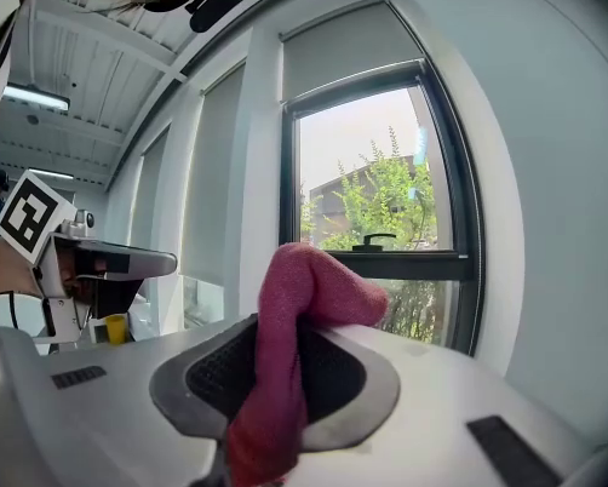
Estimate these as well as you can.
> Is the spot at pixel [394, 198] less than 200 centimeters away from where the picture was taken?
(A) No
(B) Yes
B
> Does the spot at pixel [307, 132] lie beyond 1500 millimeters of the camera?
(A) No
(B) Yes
A
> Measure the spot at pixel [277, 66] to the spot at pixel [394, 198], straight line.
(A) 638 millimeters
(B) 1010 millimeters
B
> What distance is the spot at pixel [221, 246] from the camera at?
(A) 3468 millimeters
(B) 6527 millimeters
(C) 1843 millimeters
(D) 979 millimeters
D
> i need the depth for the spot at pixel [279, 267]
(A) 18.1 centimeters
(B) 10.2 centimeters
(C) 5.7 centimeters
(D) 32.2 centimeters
B
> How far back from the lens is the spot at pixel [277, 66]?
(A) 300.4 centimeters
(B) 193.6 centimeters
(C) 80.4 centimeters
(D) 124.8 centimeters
C
